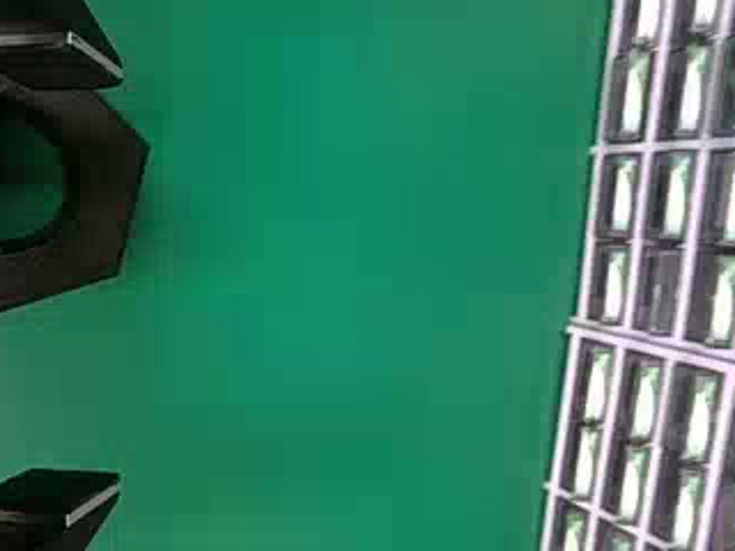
(1) What's the length of the vector from the spot at (658, 317) to the spot at (540, 72)? I need it in mm. Tell me briefly.
Solution: Roughly 228 millimetres.
(2) How far is the spot at (476, 200) from where the picture was taken? I need it in mm. Tell me briefly.
Solution: 404 millimetres or so.
(3) Depth estimate for the spot at (540, 72), please. I need it in mm. Answer in a sentence.
Solution: Its depth is about 407 millimetres.
(4) If you measured straight from the spot at (476, 200) to the spot at (556, 173) with a ruler, what would you get? I need it in mm. Tell me briefly.
Solution: Close to 92 millimetres.
(5) What's the depth to the spot at (556, 173)? I need it in mm. Tell me briefly.
Solution: Roughly 439 millimetres.
(6) how far is the spot at (568, 161) from the spot at (458, 361) in real life
I need it in mm. Tell me briefly.
Solution: Roughly 204 millimetres.
